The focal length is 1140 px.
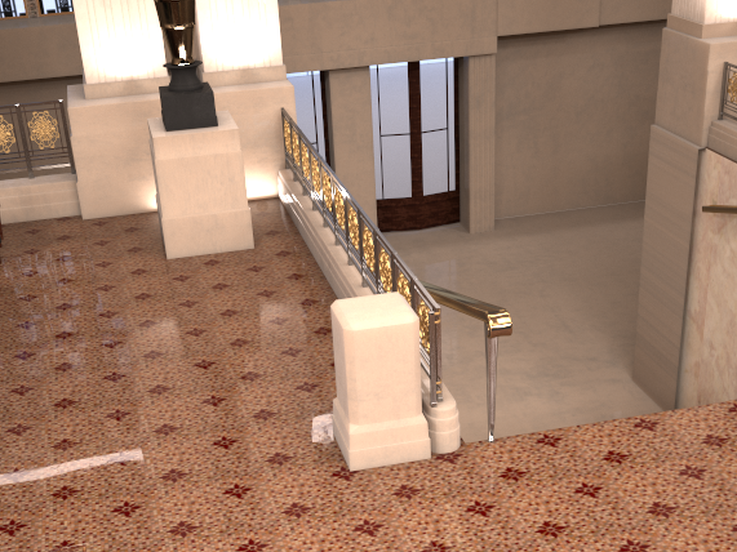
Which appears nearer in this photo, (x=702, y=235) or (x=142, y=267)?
(x=142, y=267)

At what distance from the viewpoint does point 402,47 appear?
1723cm

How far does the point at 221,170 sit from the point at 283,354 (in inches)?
87.2

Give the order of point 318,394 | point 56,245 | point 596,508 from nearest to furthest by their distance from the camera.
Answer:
point 596,508 → point 318,394 → point 56,245

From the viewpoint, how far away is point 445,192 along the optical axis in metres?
18.8

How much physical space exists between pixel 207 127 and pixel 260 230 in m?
1.07

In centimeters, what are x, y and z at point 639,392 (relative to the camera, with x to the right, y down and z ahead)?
(313, 134, 1306)

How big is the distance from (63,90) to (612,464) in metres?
13.0

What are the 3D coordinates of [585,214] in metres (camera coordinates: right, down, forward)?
(3.59, -0.98, 19.19)

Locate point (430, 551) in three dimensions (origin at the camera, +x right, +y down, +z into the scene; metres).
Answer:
(0.29, 1.28, 5.17)

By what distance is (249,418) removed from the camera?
21.4 feet

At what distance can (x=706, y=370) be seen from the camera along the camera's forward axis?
11.7 metres

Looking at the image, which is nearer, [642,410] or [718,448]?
[718,448]

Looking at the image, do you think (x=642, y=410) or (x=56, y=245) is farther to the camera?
(x=642, y=410)

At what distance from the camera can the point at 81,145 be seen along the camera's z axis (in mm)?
10037

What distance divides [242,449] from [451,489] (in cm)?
123

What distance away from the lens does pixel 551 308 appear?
15523 mm

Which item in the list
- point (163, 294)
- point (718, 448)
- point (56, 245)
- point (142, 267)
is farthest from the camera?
point (56, 245)

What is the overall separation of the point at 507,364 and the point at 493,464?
26.7ft

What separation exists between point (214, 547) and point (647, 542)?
2.03 metres

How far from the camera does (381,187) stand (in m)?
18.5

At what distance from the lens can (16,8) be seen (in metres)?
16.8

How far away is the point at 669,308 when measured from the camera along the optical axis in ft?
40.2
